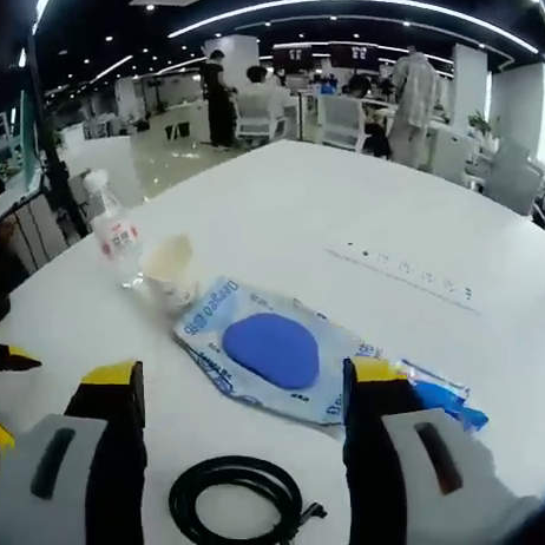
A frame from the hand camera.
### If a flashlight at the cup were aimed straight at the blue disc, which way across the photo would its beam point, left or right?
Right.

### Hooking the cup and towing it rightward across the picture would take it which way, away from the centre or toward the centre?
Toward the centre.

